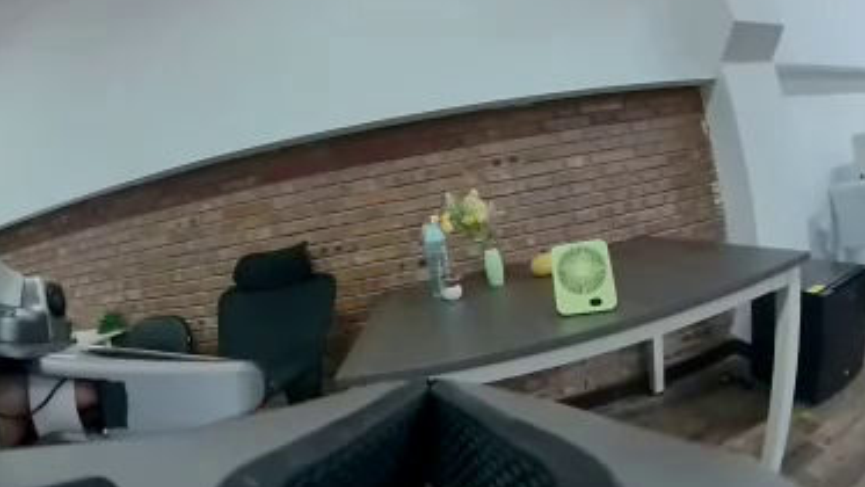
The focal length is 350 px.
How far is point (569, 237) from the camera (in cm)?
145.8
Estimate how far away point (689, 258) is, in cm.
93.4
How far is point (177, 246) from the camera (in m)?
1.388
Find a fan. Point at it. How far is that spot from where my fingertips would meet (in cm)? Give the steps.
Where the fingertips would meet: pixel (418, 379), depth: about 10.7 cm
Fan: pixel (580, 279), depth: about 75.4 cm
Forward = object depth - fingertip depth = 75.4 - 10.7 = 64.7 cm
Right of the fingertips: about 32.6 cm
Down from the fingertips: about 9.3 cm
Straight-line distance = sqrt(forward^2 + right^2 + down^2) = sqrt(64.7^2 + 32.6^2 + 9.3^2) = 73.0 cm
